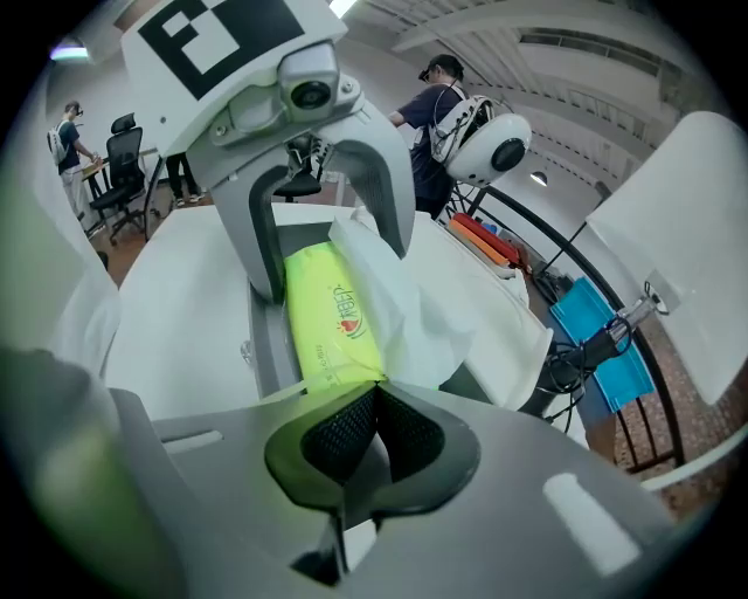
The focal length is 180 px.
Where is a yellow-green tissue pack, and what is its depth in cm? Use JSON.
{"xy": [327, 315], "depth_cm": 11.4}
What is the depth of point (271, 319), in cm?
15.3
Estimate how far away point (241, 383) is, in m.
0.116
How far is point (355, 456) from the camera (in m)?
0.066
